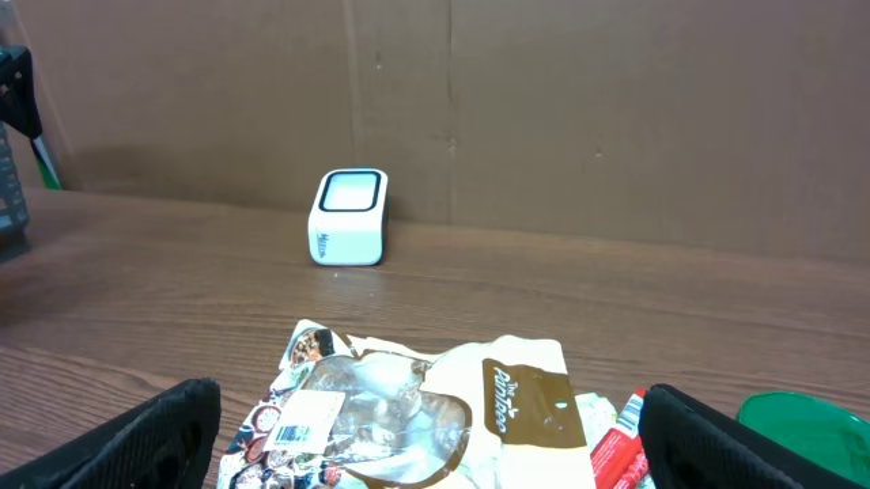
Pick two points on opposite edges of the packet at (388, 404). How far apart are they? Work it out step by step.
True size ≈ 21.8 cm
Edges: (258, 404), (575, 404)
Apparent size = 575 − 258 = 317 px
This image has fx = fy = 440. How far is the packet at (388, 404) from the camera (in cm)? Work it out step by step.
Distance from the camera = focal length × true size / apparent size = 440 × 21.8 / 317 = 30.3 cm
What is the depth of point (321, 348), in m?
0.366
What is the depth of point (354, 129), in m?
0.644
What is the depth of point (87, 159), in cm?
83.9
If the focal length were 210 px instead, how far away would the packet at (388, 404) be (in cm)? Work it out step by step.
Distance from the camera = focal length × true size / apparent size = 210 × 21.8 / 317 = 14.4 cm
